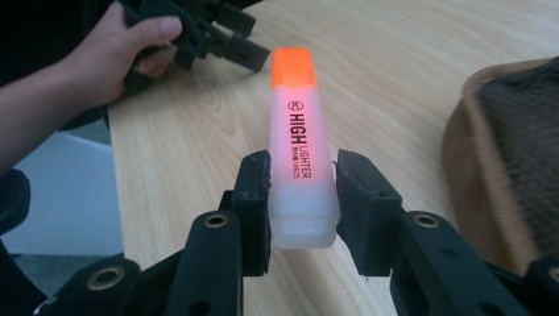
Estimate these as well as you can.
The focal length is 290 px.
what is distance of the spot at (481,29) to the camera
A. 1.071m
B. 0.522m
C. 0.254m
C. 0.254m
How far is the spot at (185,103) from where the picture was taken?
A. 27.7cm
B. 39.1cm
A. 27.7cm
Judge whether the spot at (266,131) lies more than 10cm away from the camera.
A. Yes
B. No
A. Yes
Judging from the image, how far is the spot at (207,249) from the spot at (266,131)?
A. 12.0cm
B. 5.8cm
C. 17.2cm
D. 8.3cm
C. 17.2cm
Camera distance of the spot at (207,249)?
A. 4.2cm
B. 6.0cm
B. 6.0cm
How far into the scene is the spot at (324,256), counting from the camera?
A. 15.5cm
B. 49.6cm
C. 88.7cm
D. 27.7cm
A. 15.5cm
